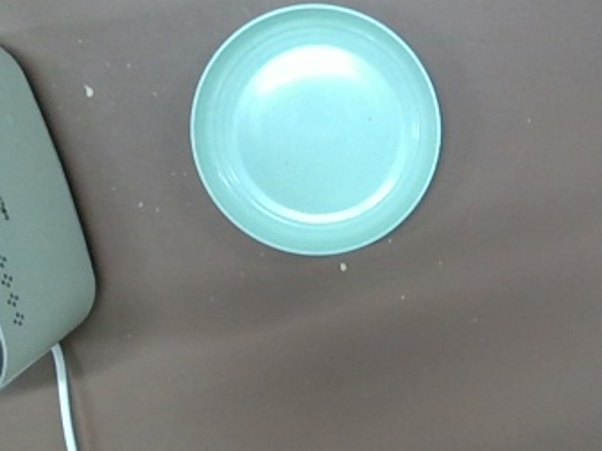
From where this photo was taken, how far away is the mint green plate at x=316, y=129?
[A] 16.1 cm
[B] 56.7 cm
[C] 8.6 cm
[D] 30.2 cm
B
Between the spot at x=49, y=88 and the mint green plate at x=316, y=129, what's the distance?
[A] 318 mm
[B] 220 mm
B
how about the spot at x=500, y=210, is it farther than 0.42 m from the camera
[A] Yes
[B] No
A
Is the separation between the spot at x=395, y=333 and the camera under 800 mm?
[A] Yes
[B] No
A
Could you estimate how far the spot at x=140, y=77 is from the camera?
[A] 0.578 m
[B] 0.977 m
A
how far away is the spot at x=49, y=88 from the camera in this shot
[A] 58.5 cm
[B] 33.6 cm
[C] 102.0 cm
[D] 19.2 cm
A
